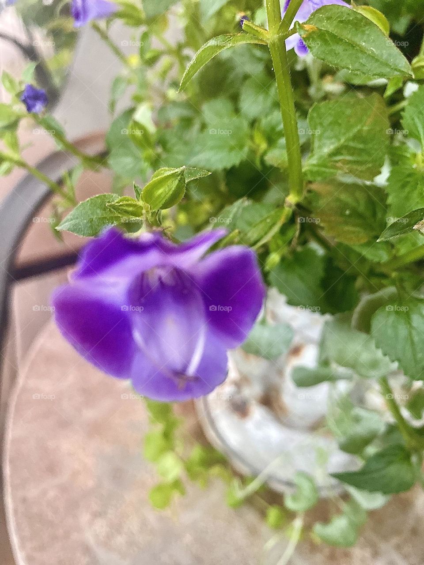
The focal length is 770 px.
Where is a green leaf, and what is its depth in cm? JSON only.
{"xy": [351, 43], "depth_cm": 12.2}
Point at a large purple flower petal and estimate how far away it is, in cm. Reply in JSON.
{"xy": [138, 254], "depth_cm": 12.0}
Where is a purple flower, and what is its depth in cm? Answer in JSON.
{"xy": [161, 310], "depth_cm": 13.6}
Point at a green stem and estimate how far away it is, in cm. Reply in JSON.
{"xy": [288, 118], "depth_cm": 13.8}
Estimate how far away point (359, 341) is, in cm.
18.0
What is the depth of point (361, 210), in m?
0.16
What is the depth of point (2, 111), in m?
0.19
